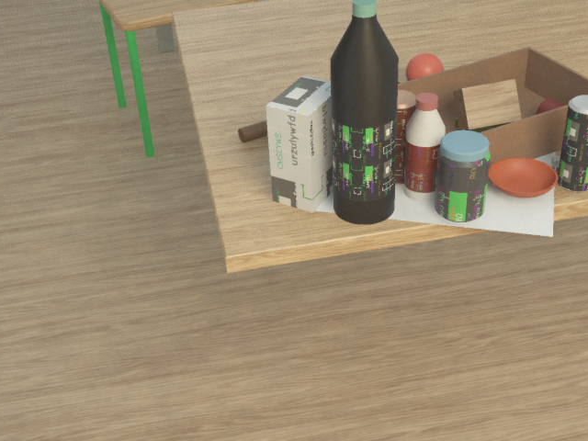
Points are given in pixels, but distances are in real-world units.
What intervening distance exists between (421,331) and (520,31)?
0.725m

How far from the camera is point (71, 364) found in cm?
198.6

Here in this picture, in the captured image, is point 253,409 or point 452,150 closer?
point 452,150

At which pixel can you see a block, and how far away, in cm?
(487, 105), 133.7 cm

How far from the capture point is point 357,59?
3.515 ft

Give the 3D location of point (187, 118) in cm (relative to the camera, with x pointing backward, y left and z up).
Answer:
(-293.9, 36.6, 35.4)

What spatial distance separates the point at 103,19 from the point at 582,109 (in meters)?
2.021

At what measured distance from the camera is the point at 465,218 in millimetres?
1190

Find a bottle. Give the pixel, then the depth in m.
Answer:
(423, 149), 1.197 m

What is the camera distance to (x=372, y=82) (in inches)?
42.50

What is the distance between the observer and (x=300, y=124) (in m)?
1.159

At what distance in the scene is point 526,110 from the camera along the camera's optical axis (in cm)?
144.4

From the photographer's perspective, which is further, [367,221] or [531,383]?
[531,383]

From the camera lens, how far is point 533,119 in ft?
4.203

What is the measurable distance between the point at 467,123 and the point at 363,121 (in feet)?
0.947

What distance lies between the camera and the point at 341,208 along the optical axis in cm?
121.0

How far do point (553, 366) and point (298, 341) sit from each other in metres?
0.575

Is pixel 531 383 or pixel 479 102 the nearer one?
pixel 479 102

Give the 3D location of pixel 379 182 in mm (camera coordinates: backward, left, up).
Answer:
(-1171, -117, 52)

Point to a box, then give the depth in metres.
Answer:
[301, 144], 1.177 metres
